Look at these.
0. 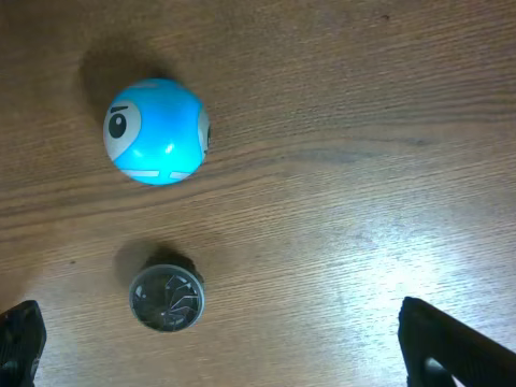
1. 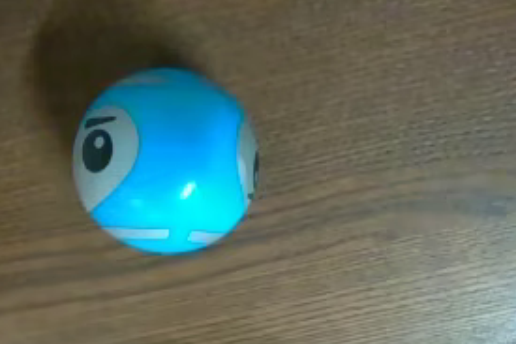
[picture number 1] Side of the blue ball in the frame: left.
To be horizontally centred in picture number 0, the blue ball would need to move right.
